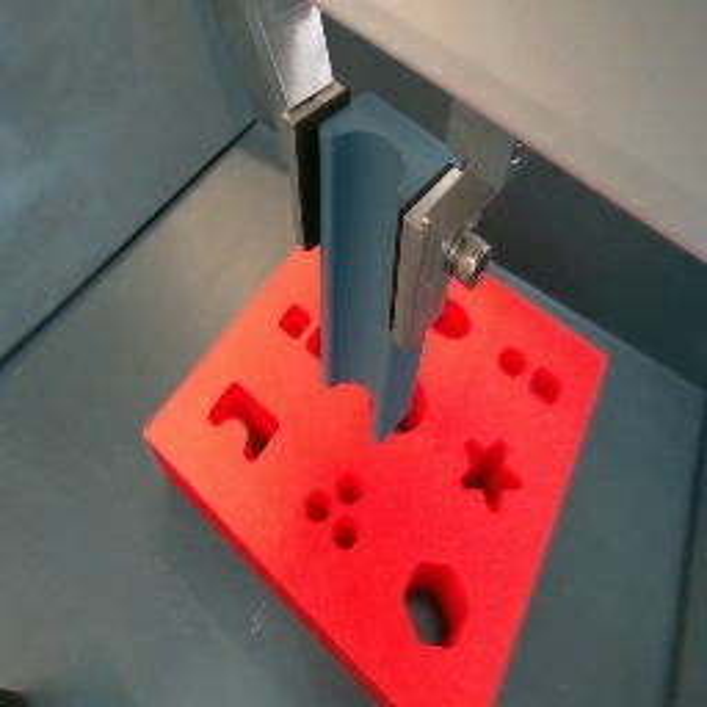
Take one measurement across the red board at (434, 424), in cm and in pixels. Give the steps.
Physical span ≈ 23.6 cm
Opposite edges: (287, 601), (533, 307)
Span in pixels = √((533 - 287)² + (601 - 307)²) = 383 px
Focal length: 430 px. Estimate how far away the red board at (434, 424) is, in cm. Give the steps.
Depth = focal length · physical span / span in pixels = 430 · 23.6 / 383 = 26.5 cm
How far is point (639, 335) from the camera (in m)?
0.371
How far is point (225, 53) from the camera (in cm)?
47.6
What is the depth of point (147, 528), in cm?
29.5
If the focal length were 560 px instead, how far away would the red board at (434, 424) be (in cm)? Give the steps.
Depth = focal length · physical span / span in pixels = 560 · 23.6 / 383 = 34.5 cm
